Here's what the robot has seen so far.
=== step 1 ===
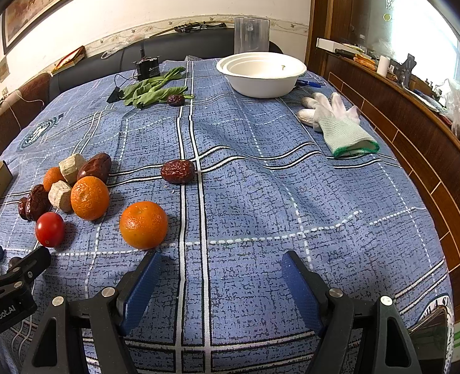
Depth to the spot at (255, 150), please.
approx. 193 mm

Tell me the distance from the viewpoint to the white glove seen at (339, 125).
approx. 201 mm

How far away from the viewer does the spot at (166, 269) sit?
approx. 107 mm

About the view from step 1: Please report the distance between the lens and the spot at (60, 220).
approx. 112 mm

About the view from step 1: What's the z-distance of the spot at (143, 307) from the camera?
approx. 70 mm

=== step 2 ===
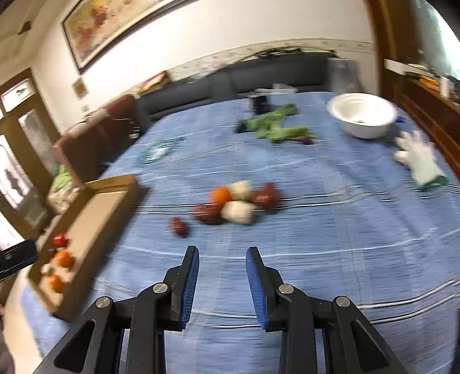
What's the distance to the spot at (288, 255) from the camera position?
approx. 184 mm

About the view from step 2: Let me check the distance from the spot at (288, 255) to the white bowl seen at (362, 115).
approx. 368 mm

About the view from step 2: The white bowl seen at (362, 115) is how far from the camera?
approx. 336 mm

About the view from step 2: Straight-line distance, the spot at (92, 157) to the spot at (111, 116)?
approx. 420 mm

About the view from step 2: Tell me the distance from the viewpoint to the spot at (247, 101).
approx. 625 mm

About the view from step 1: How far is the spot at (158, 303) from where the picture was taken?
approx. 90 mm

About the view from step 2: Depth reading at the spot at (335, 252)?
approx. 170 mm

